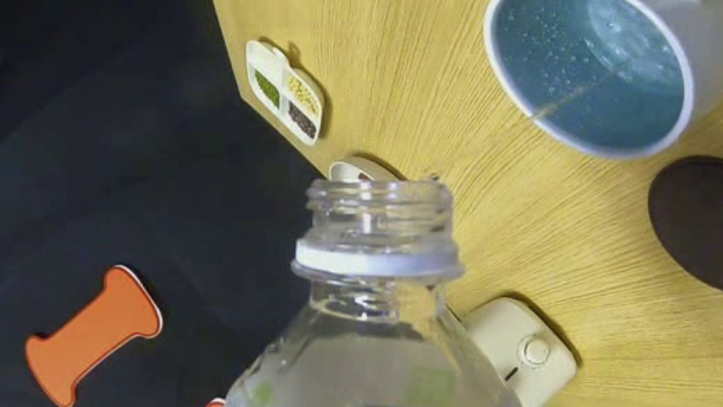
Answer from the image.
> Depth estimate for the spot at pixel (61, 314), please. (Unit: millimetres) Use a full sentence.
The distance from the camera to the spot at pixel (61, 314) is 695 millimetres.
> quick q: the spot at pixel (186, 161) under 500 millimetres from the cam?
no
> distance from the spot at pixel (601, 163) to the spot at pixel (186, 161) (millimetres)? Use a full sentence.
A straight line from the spot at pixel (601, 163) to the spot at pixel (186, 161) would be 741 millimetres long.
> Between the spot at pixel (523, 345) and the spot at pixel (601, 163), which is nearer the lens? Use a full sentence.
Between the spot at pixel (601, 163) and the spot at pixel (523, 345), the one more in the foreground is the spot at pixel (601, 163).
